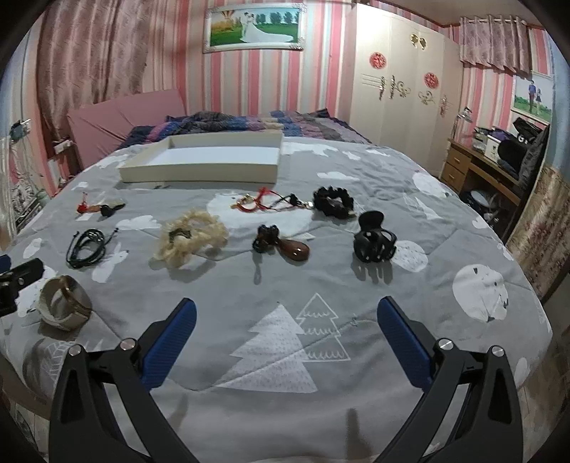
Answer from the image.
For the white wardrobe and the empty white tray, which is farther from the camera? the white wardrobe
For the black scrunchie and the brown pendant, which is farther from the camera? the black scrunchie
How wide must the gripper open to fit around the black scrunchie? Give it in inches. 2.4 inches
